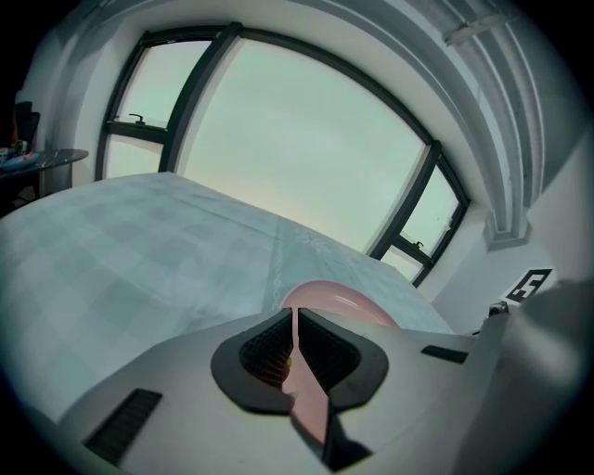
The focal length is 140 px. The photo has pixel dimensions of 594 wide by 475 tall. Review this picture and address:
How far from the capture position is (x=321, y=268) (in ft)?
1.172

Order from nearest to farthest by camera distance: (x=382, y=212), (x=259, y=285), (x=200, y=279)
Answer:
(x=200, y=279) < (x=259, y=285) < (x=382, y=212)

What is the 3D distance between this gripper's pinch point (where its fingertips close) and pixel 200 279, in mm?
152

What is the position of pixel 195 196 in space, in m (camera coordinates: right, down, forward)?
(-0.329, -0.139, 0.386)

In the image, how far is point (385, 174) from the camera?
2.794 ft

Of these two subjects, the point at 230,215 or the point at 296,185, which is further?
the point at 296,185

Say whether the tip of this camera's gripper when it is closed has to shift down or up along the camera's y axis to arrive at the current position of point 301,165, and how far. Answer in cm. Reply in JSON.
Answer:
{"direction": "up", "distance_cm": 50.0}

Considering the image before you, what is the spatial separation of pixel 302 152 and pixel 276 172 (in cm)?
19.6

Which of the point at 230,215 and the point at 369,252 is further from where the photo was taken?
the point at 369,252

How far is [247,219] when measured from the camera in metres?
0.414

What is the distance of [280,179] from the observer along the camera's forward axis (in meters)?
0.821

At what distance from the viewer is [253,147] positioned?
725mm

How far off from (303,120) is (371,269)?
2.892 ft

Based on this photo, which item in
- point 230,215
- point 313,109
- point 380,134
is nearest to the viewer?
point 230,215

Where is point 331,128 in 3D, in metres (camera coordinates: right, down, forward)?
(0.210, -0.670, 0.708)

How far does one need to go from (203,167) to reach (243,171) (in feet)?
0.887

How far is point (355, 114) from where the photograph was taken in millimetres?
671

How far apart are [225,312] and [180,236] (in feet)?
0.563

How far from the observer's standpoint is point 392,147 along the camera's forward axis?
2.519 feet

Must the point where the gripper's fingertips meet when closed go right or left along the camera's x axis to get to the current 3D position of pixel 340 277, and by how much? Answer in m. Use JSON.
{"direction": "right", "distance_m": 0.106}

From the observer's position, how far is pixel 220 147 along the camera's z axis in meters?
0.698

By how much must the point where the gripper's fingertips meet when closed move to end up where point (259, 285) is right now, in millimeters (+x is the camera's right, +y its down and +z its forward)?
(-68, 21, 104)

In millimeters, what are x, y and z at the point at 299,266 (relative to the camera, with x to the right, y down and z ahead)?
(5, 64, 317)

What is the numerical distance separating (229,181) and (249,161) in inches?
6.81

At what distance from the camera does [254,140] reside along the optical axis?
707mm

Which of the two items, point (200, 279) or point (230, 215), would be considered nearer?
point (200, 279)

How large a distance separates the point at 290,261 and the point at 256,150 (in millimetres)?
742
